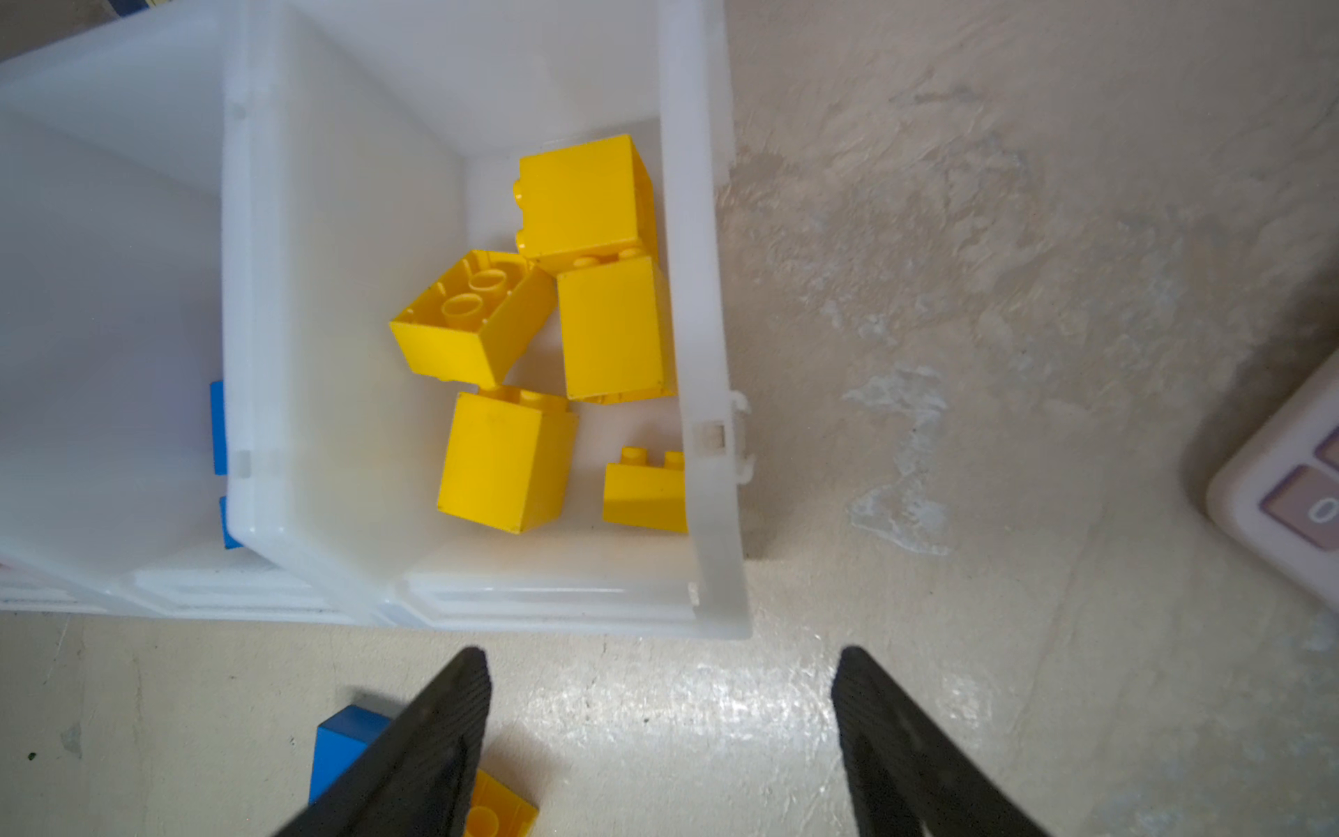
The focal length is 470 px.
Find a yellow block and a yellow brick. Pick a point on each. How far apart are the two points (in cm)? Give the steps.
Yellow block: at (471, 321), depth ≈ 15.1 cm
Yellow brick: at (583, 187), depth ≈ 15.1 cm
Gap in the image plane ≈ 5.4 cm
Depth gap = 15.1 - 15.1 = 0.0 cm
Straight-line distance = √(gap in the image plane² + depth gap²) = √(5.4² + 0.0²) = 5.4 cm
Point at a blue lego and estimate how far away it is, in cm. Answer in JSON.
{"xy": [351, 727], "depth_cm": 19.4}
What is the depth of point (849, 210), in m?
0.164
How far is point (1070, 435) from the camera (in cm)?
14.7
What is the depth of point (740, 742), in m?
0.168
